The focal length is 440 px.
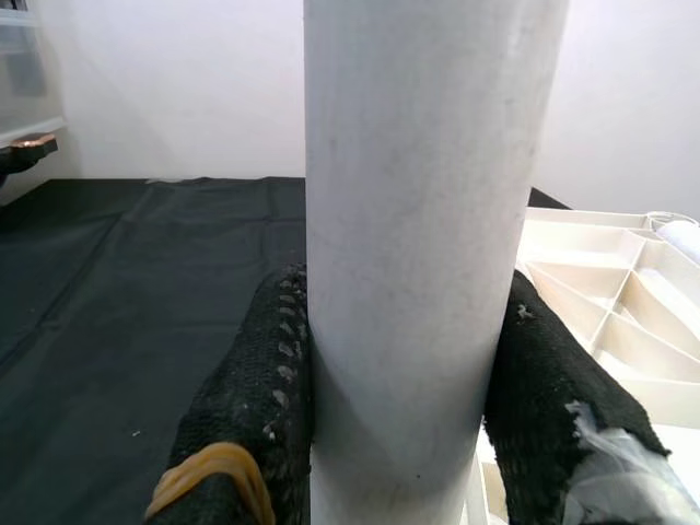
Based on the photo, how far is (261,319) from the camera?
71 mm

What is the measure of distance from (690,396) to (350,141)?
31.6cm

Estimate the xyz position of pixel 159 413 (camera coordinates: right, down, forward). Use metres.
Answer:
(-0.123, 0.100, 0.284)

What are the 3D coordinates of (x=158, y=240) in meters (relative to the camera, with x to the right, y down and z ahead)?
(-0.207, -0.020, 0.476)

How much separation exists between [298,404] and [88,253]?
1.512ft

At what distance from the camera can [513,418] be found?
67 millimetres

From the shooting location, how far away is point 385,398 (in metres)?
0.067

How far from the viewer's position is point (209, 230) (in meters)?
0.499

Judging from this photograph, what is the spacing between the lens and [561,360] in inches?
2.45

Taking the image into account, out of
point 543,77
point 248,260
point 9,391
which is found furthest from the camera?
point 248,260

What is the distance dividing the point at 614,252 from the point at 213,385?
19.46 inches

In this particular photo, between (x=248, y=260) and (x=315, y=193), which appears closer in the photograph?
(x=315, y=193)

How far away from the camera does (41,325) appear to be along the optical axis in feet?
1.150

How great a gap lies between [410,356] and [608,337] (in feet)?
1.105

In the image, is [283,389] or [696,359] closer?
[283,389]

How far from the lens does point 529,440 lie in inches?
2.47

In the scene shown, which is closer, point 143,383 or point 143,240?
point 143,383

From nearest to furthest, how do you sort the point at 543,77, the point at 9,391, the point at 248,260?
the point at 543,77, the point at 9,391, the point at 248,260

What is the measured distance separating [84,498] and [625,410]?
276 millimetres

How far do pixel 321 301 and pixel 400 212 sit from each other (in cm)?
2.0

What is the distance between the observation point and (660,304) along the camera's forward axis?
1.176 feet

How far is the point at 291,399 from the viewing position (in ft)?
0.203

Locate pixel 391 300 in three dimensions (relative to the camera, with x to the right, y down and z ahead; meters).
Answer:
(0.006, 0.006, 0.060)
